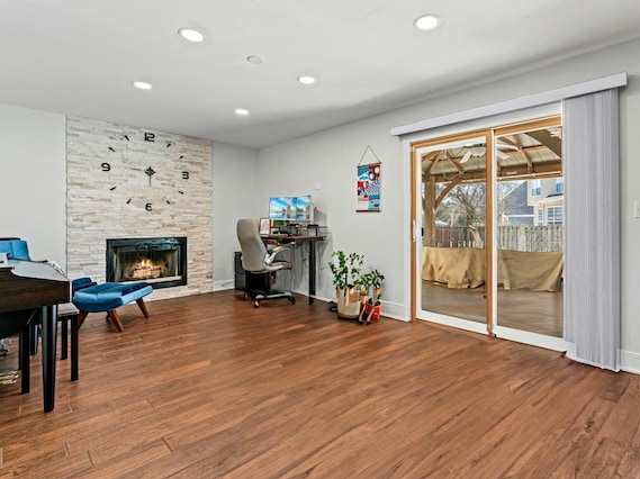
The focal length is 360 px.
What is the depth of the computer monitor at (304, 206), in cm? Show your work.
Edge pixels: (303, 195), (304, 221)
Physical size ≈ 35.9 cm
Size in pixels = √((304 - 303)² + (221 - 195)²) = 26 px
Distance = focal length × physical size / size in pixels = 360 × 35.9 / 26 = 497.1 cm
